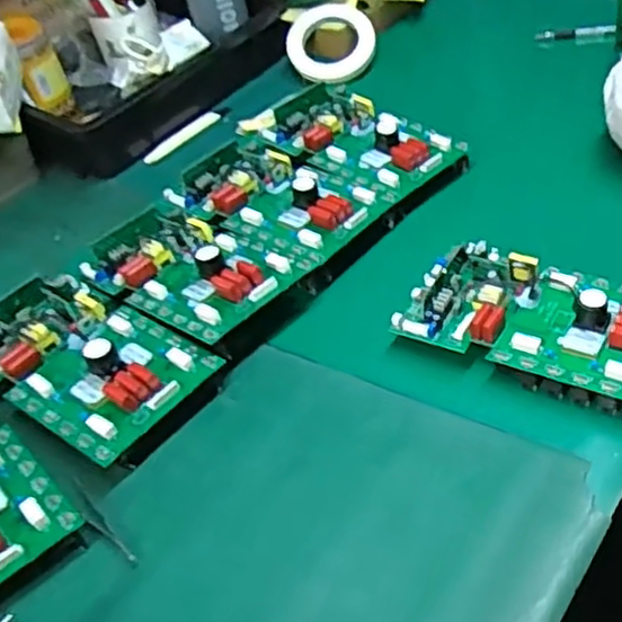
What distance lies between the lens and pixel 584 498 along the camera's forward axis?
52.0 centimetres

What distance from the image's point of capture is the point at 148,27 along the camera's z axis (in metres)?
1.077

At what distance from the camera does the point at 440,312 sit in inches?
25.47

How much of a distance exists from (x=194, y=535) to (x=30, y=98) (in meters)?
0.640

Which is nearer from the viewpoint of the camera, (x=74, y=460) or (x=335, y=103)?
(x=74, y=460)

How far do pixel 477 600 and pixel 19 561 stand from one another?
1.012ft

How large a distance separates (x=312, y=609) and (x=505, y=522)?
0.143 meters

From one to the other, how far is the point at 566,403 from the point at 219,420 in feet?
0.924

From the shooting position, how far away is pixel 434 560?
1.661 feet

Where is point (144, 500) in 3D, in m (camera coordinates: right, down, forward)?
(-0.120, 0.144, 0.602)

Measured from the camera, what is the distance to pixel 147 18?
1.076 meters

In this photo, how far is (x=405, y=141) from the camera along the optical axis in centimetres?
82.3

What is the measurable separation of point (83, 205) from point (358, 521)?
0.546 m

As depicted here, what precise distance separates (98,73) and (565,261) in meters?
0.702

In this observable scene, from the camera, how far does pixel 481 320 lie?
623 millimetres

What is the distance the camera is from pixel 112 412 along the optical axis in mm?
628

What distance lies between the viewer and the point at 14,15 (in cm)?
102.7

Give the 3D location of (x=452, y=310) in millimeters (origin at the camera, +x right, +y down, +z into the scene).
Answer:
(122, 0, 647)

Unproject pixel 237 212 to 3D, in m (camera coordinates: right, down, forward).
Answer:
(-0.068, -0.096, 0.803)
